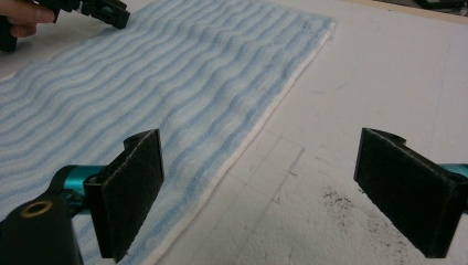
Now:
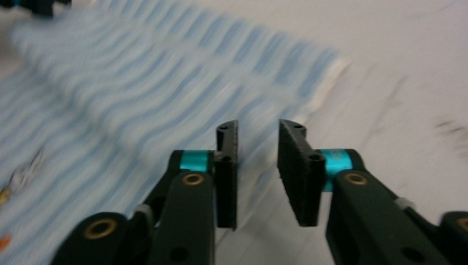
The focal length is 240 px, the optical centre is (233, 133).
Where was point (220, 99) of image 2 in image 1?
hidden
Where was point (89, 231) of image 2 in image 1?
on the gripper
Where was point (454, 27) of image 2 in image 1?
[342, 105]
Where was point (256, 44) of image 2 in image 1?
[181, 112]
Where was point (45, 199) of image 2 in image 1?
out of view
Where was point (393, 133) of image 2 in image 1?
[287, 203]
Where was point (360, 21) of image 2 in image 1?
[272, 95]
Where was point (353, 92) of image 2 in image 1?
[258, 162]
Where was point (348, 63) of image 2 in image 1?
[257, 134]
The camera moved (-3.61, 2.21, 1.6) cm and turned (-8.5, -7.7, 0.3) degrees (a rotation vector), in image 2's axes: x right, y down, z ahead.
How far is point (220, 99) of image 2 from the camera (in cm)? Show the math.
In image 1: hidden, so can't triangulate
Estimated depth ≈ 16.1 cm
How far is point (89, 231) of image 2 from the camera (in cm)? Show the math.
In image 1: it moves with the camera, so can't triangulate
Estimated depth ≈ 5.3 cm
